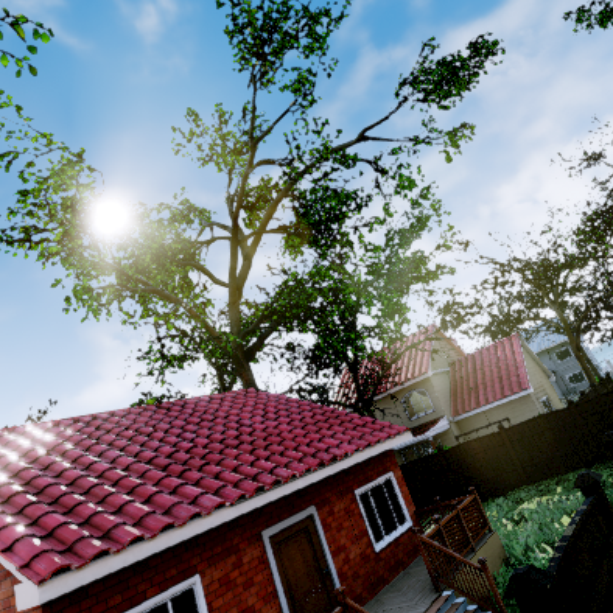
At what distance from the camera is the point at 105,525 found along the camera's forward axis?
26.7 ft

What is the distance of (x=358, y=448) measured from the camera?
13447 millimetres

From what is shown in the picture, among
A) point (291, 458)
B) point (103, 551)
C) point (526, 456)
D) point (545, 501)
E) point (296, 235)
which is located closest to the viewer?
point (103, 551)

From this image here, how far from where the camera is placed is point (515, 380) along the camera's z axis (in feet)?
99.8

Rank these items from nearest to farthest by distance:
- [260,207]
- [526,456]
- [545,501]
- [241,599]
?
[241,599] < [545,501] < [526,456] < [260,207]

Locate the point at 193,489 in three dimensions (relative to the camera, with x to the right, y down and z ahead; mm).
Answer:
(-2029, 3234, 9606)

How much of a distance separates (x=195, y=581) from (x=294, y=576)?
2.49m

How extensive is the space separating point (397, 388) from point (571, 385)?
1489 inches

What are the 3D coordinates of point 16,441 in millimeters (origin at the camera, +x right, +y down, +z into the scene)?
(-6278, 2820, 11446)

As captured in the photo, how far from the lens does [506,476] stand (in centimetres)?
2141

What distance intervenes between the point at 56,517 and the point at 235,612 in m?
3.50

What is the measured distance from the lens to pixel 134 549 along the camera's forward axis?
25.8ft

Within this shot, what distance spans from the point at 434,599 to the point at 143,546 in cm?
580

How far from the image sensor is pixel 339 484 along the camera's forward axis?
1283 cm

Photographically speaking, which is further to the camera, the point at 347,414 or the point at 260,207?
the point at 260,207

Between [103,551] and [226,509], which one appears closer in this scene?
[103,551]

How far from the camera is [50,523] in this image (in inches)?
317

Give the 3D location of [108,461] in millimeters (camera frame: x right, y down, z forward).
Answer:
(-4061, 3089, 10855)

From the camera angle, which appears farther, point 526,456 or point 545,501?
point 526,456

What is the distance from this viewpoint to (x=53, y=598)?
687 cm

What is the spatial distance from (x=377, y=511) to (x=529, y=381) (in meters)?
21.2

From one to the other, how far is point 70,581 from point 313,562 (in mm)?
5559

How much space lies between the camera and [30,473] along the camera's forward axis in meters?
9.75
